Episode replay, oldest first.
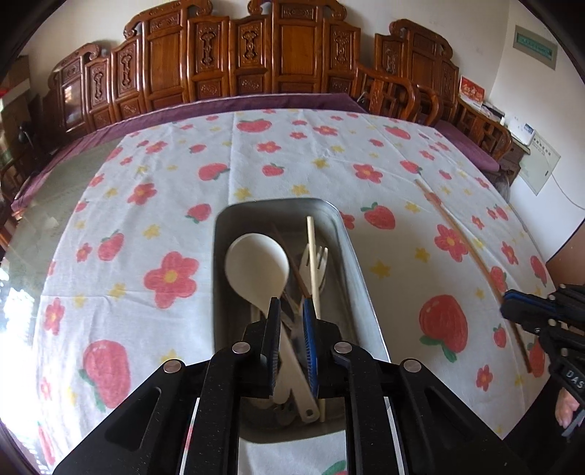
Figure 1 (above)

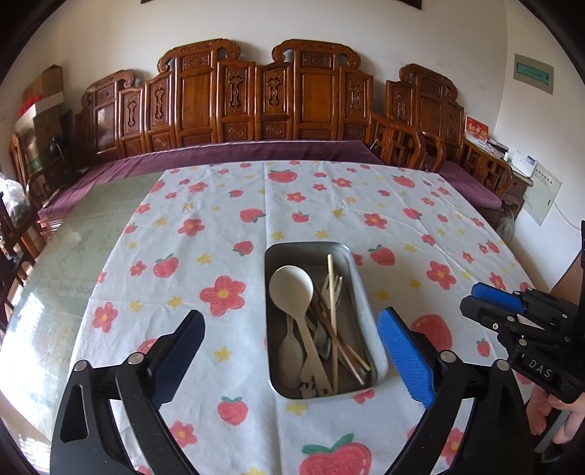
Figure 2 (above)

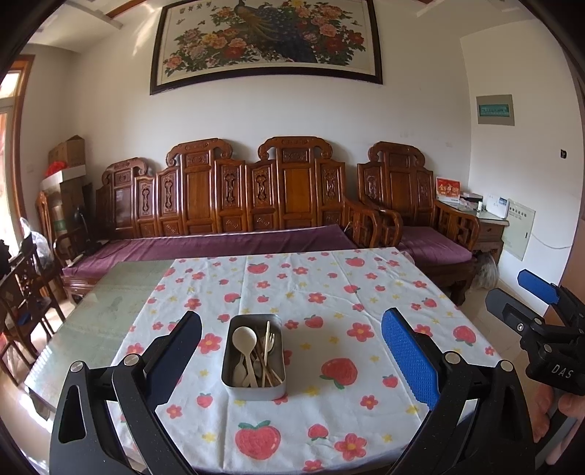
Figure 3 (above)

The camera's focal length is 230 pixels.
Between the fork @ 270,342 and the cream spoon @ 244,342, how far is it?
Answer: 60 mm
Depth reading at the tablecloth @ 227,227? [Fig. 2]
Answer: 428 mm
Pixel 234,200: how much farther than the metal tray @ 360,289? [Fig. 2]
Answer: 220 mm
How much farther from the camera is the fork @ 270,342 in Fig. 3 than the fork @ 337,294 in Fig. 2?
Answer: 185 mm
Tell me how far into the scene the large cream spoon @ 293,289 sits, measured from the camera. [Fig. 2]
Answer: 286 mm
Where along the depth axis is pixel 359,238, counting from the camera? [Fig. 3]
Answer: 1281 mm
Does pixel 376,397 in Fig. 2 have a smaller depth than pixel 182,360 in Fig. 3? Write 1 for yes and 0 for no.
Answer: 0
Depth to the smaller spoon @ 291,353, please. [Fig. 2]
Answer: 243 mm
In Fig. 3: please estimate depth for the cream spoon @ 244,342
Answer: 470 mm
